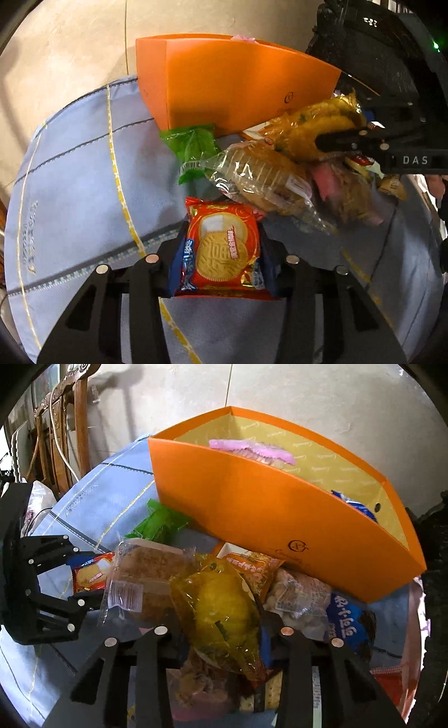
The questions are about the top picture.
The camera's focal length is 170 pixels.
Prompt: At what distance from the camera does the green packet at pixel (193, 145) appear?
Response: ~5.4 in.

Prompt: If you measured straight from the green packet at pixel (193, 145) to the red biscuit packet at pixel (221, 248) with a ruler, what would you get?
Response: ~3.4 in.

Prompt: From the camera, how far is the red biscuit packet at pixel (221, 248)?
Response: ~3.5 in.

